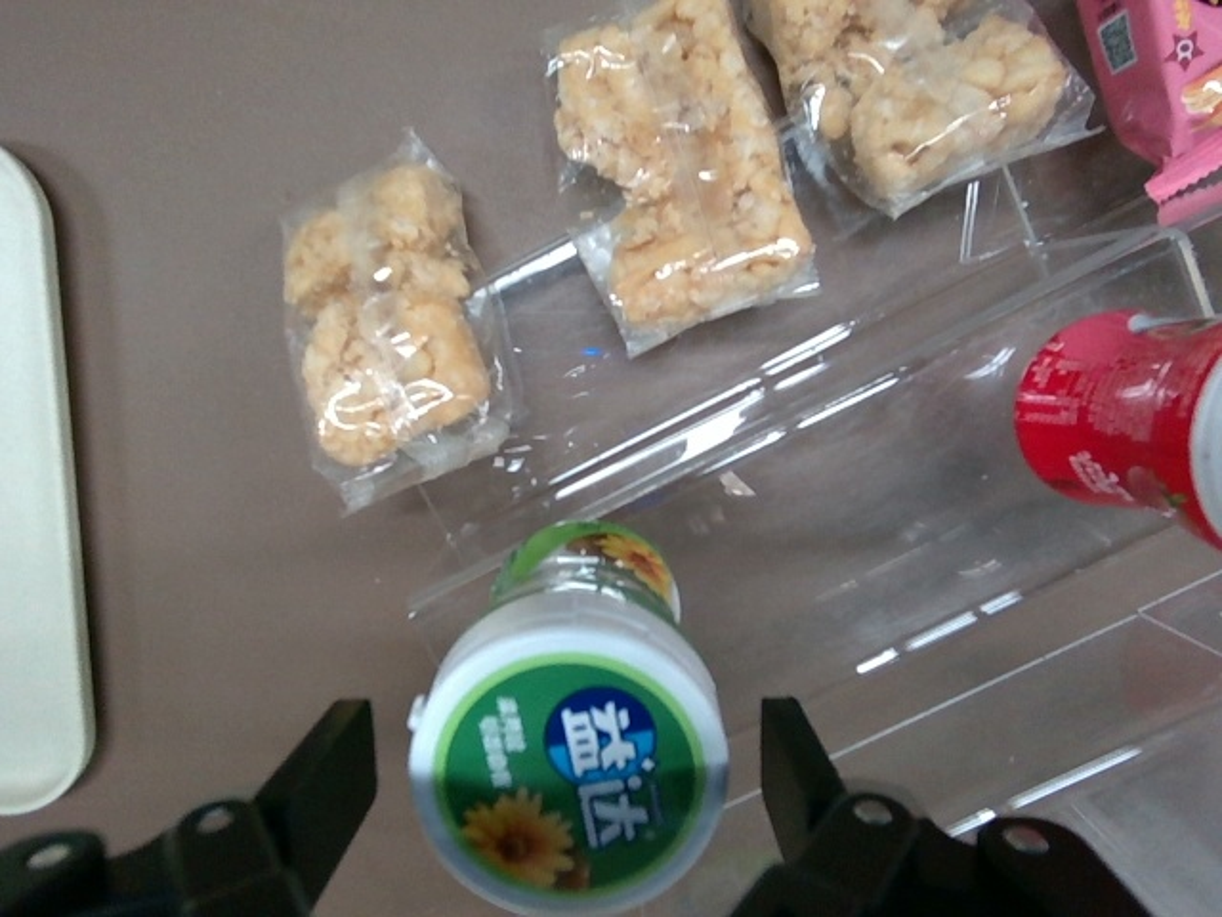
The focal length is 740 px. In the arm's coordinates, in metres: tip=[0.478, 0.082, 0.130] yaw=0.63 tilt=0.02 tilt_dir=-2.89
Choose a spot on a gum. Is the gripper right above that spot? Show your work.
Gum: at (566, 759)
Where the gripper would land: (573, 712)
Offset right in the picture ≈ 0.002 m
Offset up in the picture ≈ 0.007 m (as if seen from straight overhead; perspective puts the point's pixel below the landing spot)
Picture right, in the arm's axes = (cos(yaw), sin(yaw)) = (cos(0.63), sin(0.63)) = (0.808, 0.589)
Picture up, in the arm's axes = (-sin(yaw), cos(yaw)) = (-0.589, 0.808)
Move = offset right × picture right + offset up × picture up = 0.002 × (0.808, 0.589) + 0.007 × (-0.589, 0.808) = (-0.003, 0.007) m
Target = tip + move = (0.478, 0.082) + (-0.003, 0.007) = (0.475, 0.089) m
Length of the move = √((-0.003)² + 0.007²) = 0.008 m
Lined up (within 0.02 m)? 0.008 < 0.02, so yes
